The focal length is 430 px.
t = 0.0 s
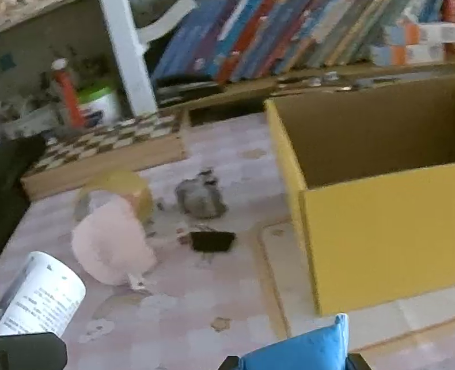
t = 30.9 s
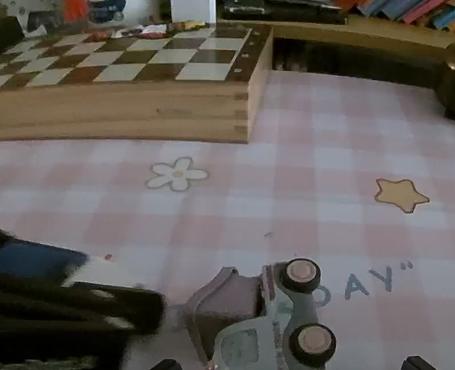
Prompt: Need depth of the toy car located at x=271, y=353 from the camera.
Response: 0.127 m.

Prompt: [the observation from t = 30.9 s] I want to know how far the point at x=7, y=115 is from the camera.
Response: 0.316 m.

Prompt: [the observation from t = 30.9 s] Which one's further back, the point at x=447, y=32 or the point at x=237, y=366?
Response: The point at x=447, y=32.

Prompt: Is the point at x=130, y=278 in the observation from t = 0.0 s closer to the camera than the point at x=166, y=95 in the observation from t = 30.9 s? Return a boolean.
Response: False

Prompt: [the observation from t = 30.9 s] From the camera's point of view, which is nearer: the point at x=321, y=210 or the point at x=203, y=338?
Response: The point at x=203, y=338.

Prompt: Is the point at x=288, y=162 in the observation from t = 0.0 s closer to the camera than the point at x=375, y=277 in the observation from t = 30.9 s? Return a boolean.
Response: False

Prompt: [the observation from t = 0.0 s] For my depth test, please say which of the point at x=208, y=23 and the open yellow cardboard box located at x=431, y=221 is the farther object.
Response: The point at x=208, y=23.

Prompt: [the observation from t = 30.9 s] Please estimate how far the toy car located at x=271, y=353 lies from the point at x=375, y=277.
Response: 0.094 m.

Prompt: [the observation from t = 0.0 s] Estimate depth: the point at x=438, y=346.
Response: 0.271 m.

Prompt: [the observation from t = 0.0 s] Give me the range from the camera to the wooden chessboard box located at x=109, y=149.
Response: 0.664 m.

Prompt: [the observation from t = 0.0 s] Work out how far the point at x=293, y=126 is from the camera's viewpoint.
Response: 0.473 m.

